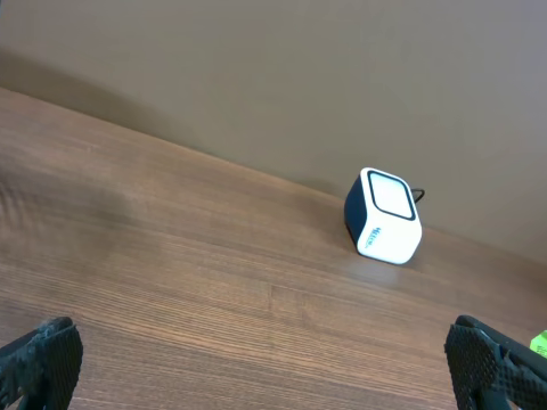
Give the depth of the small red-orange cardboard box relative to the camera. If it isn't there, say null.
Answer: null
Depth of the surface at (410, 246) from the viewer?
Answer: 0.521 m
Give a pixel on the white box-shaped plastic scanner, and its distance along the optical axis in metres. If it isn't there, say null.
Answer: (385, 216), 0.504 m
